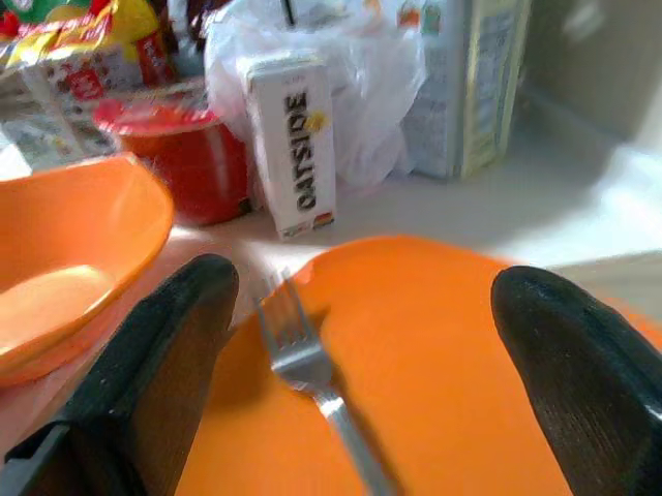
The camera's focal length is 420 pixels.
Tell me how far into the scene the surface at (408, 403) sits, measured from the camera.
A. 4.0 cm
B. 17.9 cm
C. 1.9 cm
D. 8.5 cm
B

Is the surface at (391, 194) less than 14 cm away from where the picture was taken?
A. No
B. Yes
A

For the surface at (403, 346) and the surface at (333, 164), whose distance to the camera is larger?
A. the surface at (333, 164)
B. the surface at (403, 346)
A

In this picture, how far from the camera is the surface at (137, 138)?
A. 50.2 cm
B. 26.8 cm
B

Tell me the distance from the viewpoint to the surface at (210, 133).
A. 27.1 cm
B. 56.1 cm
A

How far off is the surface at (119, 131) from whoever took this picture?
A. 27.1 cm
B. 58.0 cm
A

